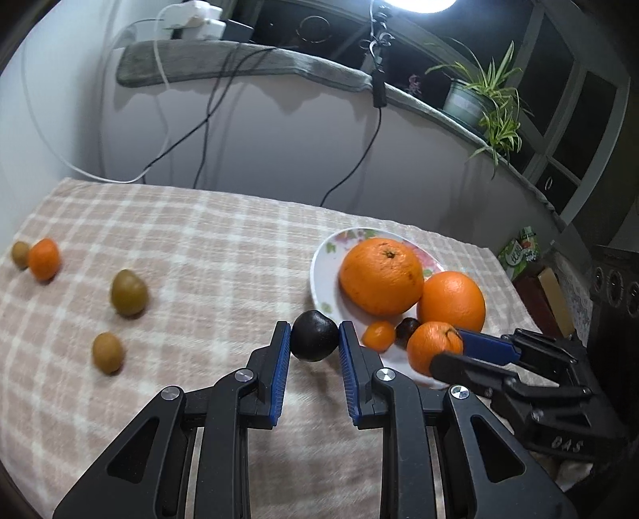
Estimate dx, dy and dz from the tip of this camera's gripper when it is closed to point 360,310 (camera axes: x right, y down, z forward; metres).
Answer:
(0.040, 0.005, 0.082)

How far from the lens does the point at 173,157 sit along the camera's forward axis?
360mm

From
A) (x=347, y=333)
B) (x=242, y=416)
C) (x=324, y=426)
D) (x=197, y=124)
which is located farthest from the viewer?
(x=197, y=124)

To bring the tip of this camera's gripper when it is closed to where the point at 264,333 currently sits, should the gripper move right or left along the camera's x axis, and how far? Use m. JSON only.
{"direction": "left", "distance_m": 0.038}

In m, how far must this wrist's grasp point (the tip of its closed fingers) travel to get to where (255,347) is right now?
0.06

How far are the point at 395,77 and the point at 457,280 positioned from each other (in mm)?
1106

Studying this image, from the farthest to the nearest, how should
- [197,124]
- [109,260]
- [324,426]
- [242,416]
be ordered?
[197,124] > [109,260] > [324,426] > [242,416]

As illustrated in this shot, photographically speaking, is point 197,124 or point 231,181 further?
point 231,181

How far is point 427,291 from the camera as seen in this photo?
0.633 ft

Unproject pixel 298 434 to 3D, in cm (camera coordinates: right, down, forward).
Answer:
(-1.0, 10.8, 13.0)

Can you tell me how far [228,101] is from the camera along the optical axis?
312 mm

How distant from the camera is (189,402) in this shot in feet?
0.22

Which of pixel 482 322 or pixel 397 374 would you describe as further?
pixel 482 322

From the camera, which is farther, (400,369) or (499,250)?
(499,250)

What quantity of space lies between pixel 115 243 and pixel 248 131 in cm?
28.6

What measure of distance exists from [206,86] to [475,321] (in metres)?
0.46

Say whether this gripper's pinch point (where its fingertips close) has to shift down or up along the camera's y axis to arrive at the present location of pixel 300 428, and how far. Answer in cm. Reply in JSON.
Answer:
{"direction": "down", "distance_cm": 7.0}

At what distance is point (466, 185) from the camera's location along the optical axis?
0.49 metres

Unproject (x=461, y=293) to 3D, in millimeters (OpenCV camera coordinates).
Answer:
(121, 23, 176)

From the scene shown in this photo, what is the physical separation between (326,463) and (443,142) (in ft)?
1.78

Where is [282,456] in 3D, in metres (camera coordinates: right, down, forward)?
(-0.020, 0.117, 0.116)

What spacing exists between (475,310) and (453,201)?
18.35 inches

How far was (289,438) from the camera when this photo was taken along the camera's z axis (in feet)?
0.41

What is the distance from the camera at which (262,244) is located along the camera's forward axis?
0.789 ft

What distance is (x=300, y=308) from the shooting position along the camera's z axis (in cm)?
20.4

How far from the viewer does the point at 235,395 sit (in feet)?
0.22

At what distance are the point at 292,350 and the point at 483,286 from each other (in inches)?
14.14
